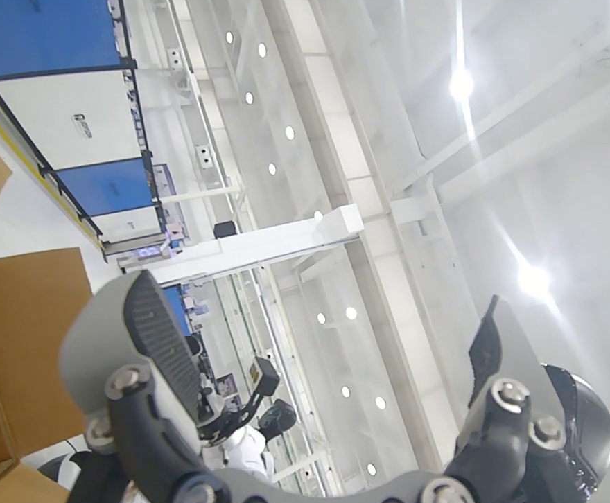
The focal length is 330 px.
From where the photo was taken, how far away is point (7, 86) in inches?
99.05

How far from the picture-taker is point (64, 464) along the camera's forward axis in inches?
60.85

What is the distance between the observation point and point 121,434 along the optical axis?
7.0 cm

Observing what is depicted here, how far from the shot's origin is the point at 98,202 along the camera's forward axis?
4.425 metres

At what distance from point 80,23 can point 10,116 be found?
3.717ft

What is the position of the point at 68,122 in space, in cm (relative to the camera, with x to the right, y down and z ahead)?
(-209.9, -114.3, 304.6)

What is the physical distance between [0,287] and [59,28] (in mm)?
2699

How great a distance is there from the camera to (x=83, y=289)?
1.358ft

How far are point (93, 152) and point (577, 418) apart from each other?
4.182 metres

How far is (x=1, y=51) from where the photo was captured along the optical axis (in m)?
2.245

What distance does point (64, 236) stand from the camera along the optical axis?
12.646ft

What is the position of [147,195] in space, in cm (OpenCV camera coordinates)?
(-209.6, -74.7, 456.1)

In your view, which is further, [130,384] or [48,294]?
[48,294]

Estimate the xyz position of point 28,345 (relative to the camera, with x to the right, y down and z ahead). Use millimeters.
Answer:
(-321, 108, 378)

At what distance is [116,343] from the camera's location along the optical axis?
0.277ft

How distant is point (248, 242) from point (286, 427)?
4876 mm

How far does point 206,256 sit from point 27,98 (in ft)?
13.119

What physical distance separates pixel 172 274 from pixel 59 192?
2488mm

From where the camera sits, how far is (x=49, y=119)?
2934 millimetres
